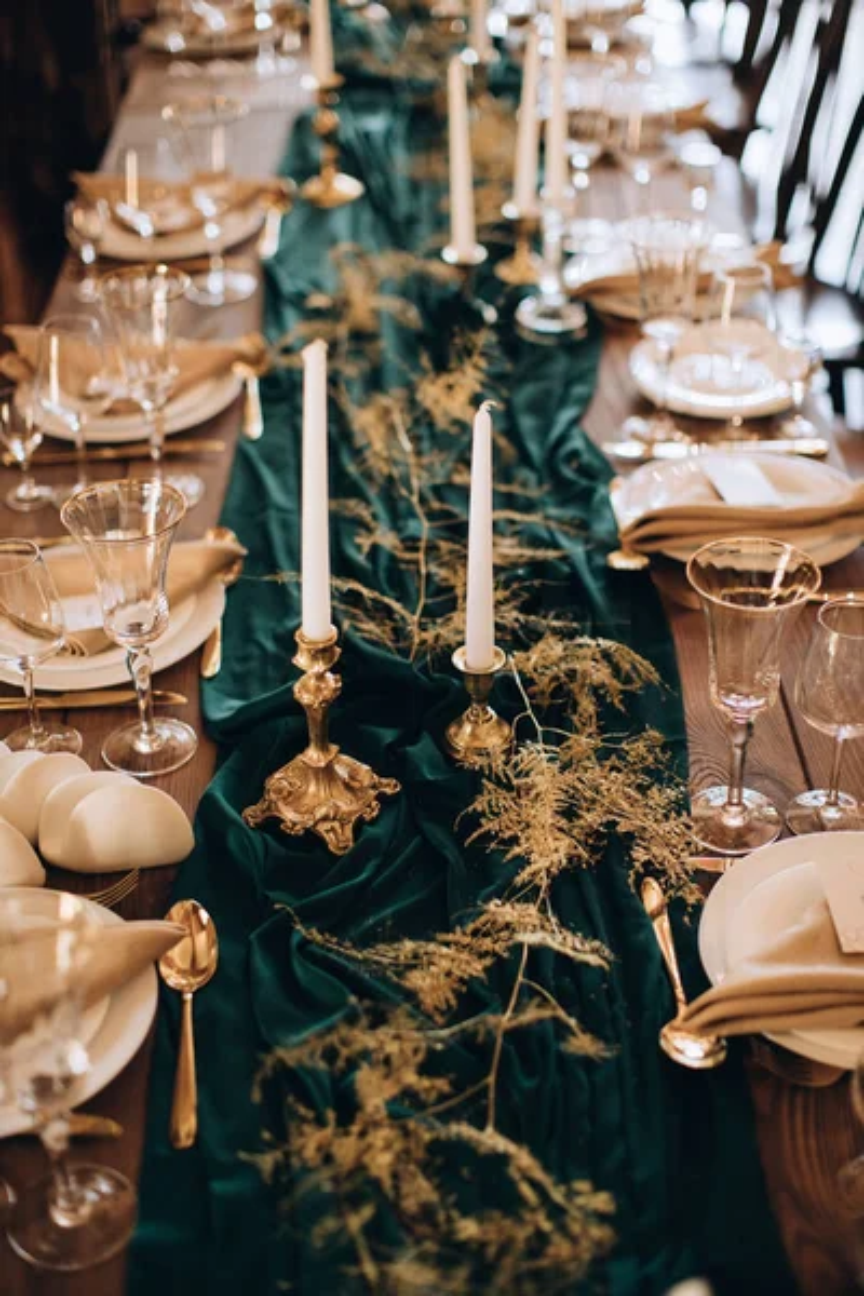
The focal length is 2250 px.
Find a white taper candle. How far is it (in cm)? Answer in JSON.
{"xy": [314, 497], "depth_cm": 154.7}
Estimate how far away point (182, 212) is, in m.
2.593
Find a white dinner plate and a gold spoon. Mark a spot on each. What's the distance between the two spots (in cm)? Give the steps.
White dinner plate: pixel (173, 413), depth ≈ 218.5 cm
Gold spoon: pixel (186, 981), depth ≈ 152.3 cm
Difference in the image plane ≈ 46.1 cm
Depth difference = 218.5 − 152.3 = 66.2 cm
Total distance = √(difference in the image plane² + depth difference²) = √(46.1² + 66.2²) = 80.7 cm
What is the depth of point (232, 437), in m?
2.180
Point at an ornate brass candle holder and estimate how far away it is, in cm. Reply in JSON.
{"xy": [320, 765], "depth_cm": 166.7}
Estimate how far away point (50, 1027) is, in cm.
135.7
